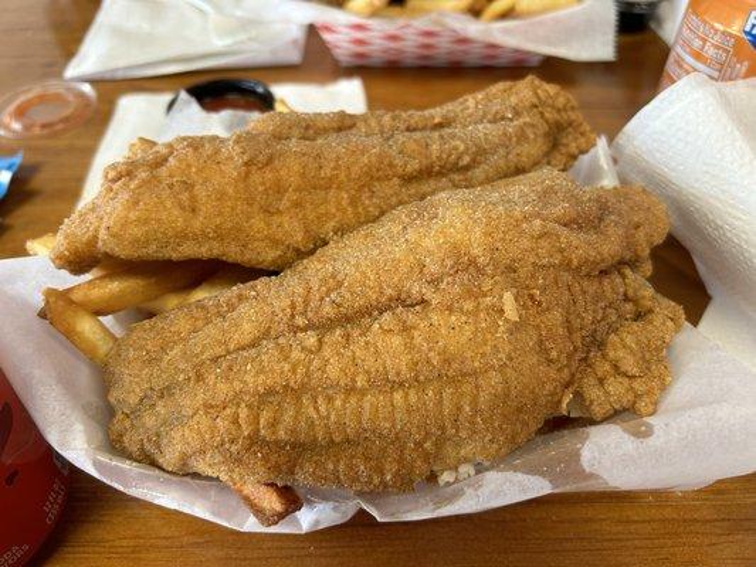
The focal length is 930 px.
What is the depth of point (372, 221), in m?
0.333
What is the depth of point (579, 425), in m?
0.321
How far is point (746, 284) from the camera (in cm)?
36.7
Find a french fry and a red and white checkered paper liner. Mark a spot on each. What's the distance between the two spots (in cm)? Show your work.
French fry: at (136, 285), depth ≈ 32.4 cm
Red and white checkered paper liner: at (414, 46), depth ≈ 52.6 cm
Offset in the image plane ≈ 17.2 cm
Depth offset = 52.6 - 32.4 = 20.2 cm
Straight-line distance = √(offset in the image plane² + depth offset²) = √(17.2² + 20.2²) = 26.5 cm
